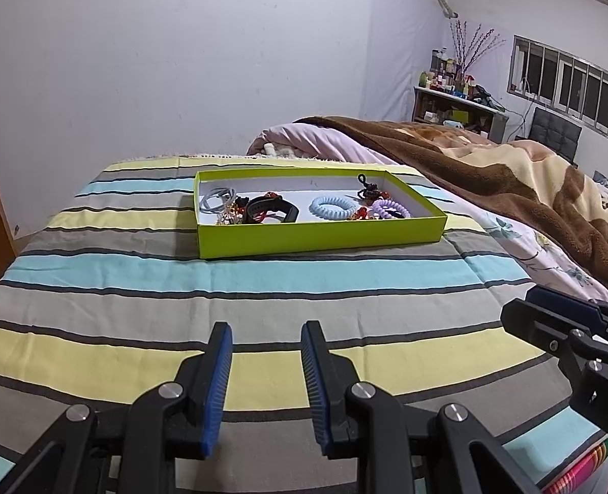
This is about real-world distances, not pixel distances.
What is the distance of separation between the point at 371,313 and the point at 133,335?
0.18 metres

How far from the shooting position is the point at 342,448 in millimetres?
69

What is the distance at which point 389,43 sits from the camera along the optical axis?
71.41 inches

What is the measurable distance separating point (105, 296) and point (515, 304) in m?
0.28

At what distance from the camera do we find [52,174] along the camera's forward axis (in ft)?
3.12

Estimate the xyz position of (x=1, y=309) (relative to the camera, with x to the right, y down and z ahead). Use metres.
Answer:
(-0.256, 0.054, 0.169)

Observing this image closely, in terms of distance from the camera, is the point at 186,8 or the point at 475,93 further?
the point at 475,93

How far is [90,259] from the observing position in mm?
247

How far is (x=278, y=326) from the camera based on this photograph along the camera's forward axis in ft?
0.73

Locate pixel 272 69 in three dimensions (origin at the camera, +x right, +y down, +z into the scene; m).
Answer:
(-0.135, -0.897, 1.399)

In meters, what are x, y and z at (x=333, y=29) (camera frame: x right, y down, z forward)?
(0.209, -1.247, 1.487)

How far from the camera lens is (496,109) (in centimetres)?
187.1

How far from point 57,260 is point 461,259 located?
0.43 metres

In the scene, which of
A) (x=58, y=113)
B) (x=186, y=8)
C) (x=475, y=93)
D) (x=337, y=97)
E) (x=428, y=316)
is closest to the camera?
(x=428, y=316)

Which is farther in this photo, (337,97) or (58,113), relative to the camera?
(337,97)

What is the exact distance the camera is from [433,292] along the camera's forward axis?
0.28 m

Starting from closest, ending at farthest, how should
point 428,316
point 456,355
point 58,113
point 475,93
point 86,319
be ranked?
point 86,319 → point 456,355 → point 428,316 → point 58,113 → point 475,93

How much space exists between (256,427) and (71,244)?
0.26 meters

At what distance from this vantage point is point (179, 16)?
3.200 feet

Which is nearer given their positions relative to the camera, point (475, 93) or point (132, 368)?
point (132, 368)

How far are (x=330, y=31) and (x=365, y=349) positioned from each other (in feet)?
5.97

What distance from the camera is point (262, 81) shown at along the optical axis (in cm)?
139.6

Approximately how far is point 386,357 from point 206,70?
4.574 ft
